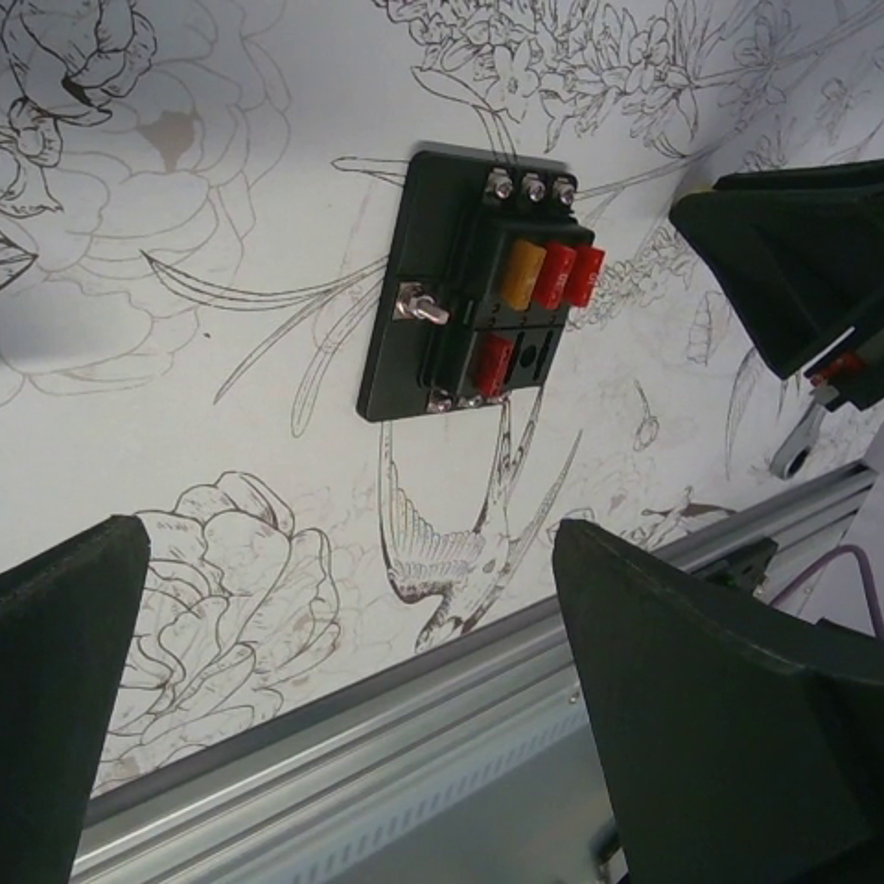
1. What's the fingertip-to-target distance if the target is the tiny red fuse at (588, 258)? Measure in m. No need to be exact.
0.14
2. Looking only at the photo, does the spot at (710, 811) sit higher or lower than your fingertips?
lower
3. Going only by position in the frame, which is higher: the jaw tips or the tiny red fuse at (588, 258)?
the tiny red fuse at (588, 258)
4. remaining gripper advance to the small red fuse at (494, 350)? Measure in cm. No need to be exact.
9
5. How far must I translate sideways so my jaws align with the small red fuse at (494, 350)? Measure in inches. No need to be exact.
right 2
